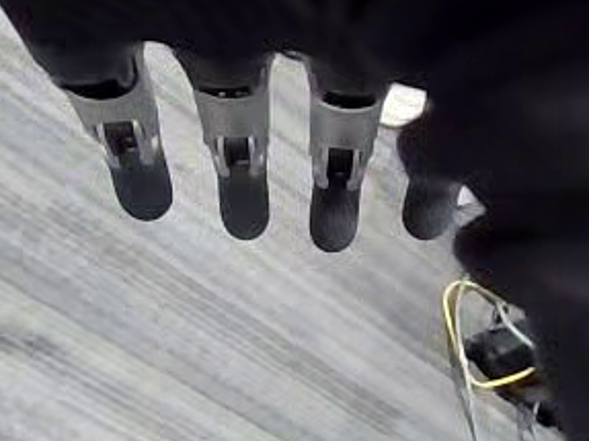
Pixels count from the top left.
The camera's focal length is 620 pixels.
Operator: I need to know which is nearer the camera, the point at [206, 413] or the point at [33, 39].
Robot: the point at [33, 39]
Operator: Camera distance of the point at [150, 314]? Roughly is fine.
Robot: 607 millimeters
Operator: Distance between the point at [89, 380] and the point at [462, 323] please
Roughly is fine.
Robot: 455 millimeters
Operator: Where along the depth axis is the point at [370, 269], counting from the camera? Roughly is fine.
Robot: 745 millimeters
